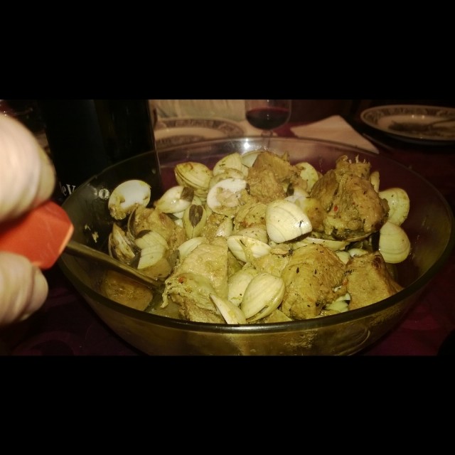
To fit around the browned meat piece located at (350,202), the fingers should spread 53 mm.
